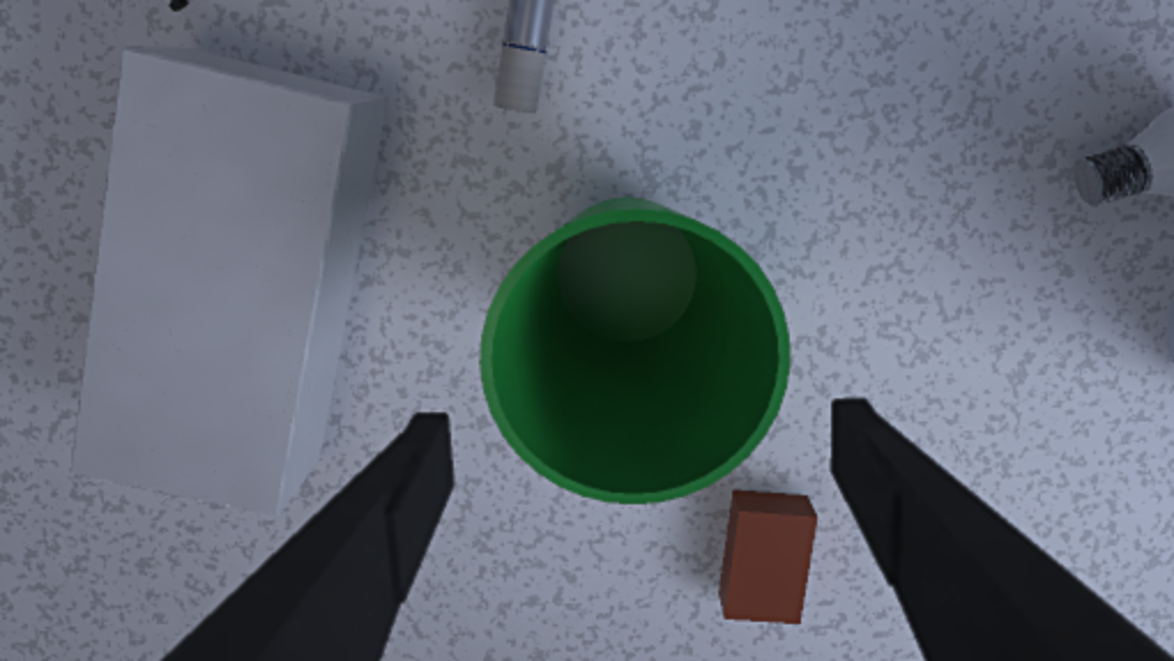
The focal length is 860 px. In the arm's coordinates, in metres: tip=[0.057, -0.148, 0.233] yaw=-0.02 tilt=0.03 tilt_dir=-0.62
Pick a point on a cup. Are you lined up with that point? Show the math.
Cup: at (634, 355)
Where the gripper would land: (624, 261)
Gap right in the image: about 0.002 m
Gap up in the image: about -0.031 m
Image right, in the arm's axes = (cos(yaw), sin(yaw)) = (cos(-0.02), sin(-0.02)) = (1.000, -0.020)
Image up, in the arm's axes = (-sin(yaw), cos(yaw)) = (0.020, 1.000)
Move = gap right * image right + gap up * image up = 0.002 * (1.000, -0.020) + (-0.031) * (0.020, 1.000) = (0.001, -0.031) m
Goal = tip + move = (0.057, -0.148) + (0.001, -0.031) = (0.058, -0.179) m
Distance to move = sqrt(0.001^2 + (-0.031)^2) = 0.031 m
Lined up (within 0.02 m)? 0.031 >= 0.02, so no
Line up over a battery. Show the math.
Battery: at (528, 28)
Where the gripper would land: (624, 261)
Gap right in the image: about -0.028 m
Gap up in the image: about 0.078 m
Image right, in the arm's axes = (cos(yaw), sin(yaw)) = (cos(-0.02), sin(-0.02)) = (1.000, -0.020)
Image up, in the arm's axes = (-sin(yaw), cos(yaw)) = (0.020, 1.000)
Move = gap right * image right + gap up * image up = -0.028 * (1.000, -0.020) + 0.078 * (0.020, 1.000) = (-0.026, 0.079) m
Goal = tip + move = (0.057, -0.148) + (-0.026, 0.079) = (0.031, -0.069) m
Distance to move = sqrt((-0.026)^2 + 0.079^2) = 0.083 m
Already lined up (within 0.02 m)? 0.083 >= 0.02, so no
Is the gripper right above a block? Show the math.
Block: at (767, 556)
Where the gripper would land: (624, 261)
Gap right in the image: about 0.047 m
Gap up in the image: about -0.109 m
Image right, in the arm's axes = (cos(yaw), sin(yaw)) = (cos(-0.02), sin(-0.02)) = (1.000, -0.020)
Image up, in the arm's axes = (-sin(yaw), cos(yaw)) = (0.020, 1.000)
Move = gap right * image right + gap up * image up = 0.047 * (1.000, -0.020) + (-0.109) * (0.020, 1.000) = (0.045, -0.110) m
Goal = tip + move = (0.057, -0.148) + (0.045, -0.110) = (0.102, -0.258) m
Distance to move = sqrt(0.045^2 + (-0.110)^2) = 0.119 m
Lined up (within 0.02 m)? 0.119 >= 0.02, so no
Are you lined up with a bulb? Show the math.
Bulb: at (1172, 157)
Where the gripper would land: (624, 261)
Gap right in the image: about 0.175 m
Gap up in the image: about 0.032 m
Image right, in the arm's axes = (cos(yaw), sin(yaw)) = (cos(-0.02), sin(-0.02)) = (1.000, -0.020)
Image up, in the arm's axes = (-sin(yaw), cos(yaw)) = (0.020, 1.000)
Move = gap right * image right + gap up * image up = 0.175 * (1.000, -0.020) + 0.032 * (0.020, 1.000) = (0.176, 0.029) m
Goal = tip + move = (0.057, -0.148) + (0.176, 0.029) = (0.233, -0.119) m
Distance to move = sqrt(0.176^2 + 0.029^2) = 0.178 m
Lined up (within 0.02 m)? 0.178 >= 0.02, so no
